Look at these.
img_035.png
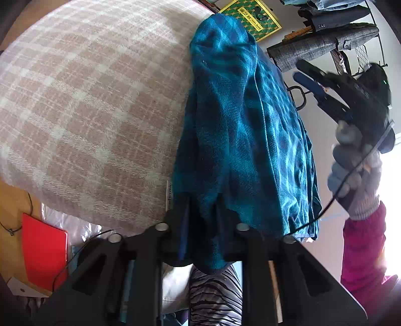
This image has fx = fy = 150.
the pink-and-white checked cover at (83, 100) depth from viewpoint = 99 mm.
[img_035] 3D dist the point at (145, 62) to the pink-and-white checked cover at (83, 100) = 86 mm.
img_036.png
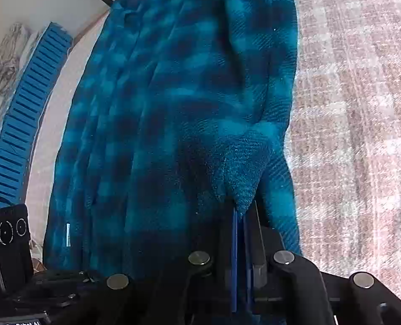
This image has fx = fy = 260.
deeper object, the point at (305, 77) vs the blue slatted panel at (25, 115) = The blue slatted panel at (25, 115).
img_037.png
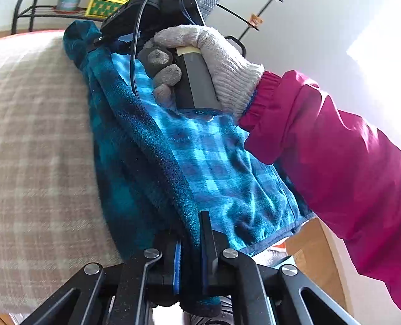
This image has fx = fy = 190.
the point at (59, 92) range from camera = 231 mm.
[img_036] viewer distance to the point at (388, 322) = 48 mm.
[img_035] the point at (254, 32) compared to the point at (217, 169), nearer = The point at (217, 169).
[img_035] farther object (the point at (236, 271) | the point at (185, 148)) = The point at (236, 271).
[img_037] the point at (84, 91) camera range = 258 mm.
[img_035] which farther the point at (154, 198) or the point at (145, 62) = The point at (145, 62).
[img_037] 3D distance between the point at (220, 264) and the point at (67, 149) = 218 mm.
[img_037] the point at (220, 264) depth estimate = 73 mm.
